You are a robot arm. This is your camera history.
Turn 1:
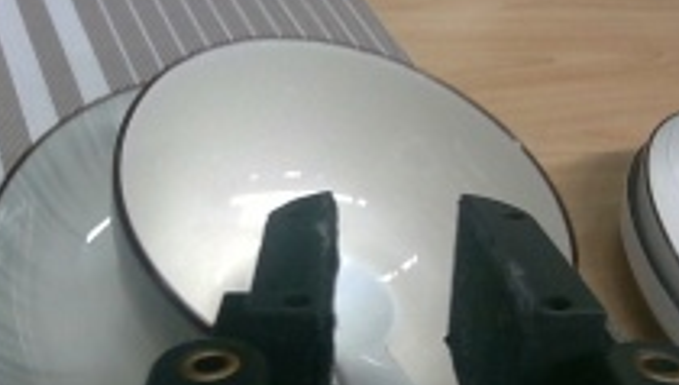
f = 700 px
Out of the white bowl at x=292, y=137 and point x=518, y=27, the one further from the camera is point x=518, y=27.
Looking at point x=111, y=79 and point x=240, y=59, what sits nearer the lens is point x=240, y=59.
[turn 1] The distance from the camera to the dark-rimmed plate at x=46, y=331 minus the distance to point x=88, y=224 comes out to -30 millimeters.
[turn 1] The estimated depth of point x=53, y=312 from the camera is 188 millimeters.
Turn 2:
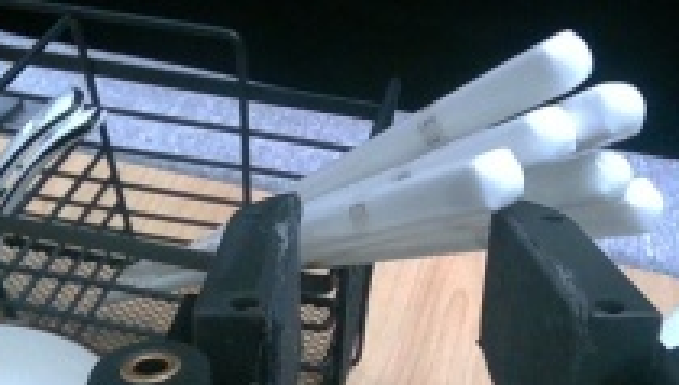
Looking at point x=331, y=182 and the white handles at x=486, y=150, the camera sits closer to the white handles at x=486, y=150.
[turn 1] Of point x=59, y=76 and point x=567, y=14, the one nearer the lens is point x=59, y=76.
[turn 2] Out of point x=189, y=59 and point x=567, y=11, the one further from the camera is point x=189, y=59.
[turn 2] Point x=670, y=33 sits 1082 millimeters from the camera.
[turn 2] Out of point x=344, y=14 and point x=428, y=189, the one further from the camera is point x=344, y=14.
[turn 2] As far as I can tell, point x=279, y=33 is 1240 millimeters from the camera.
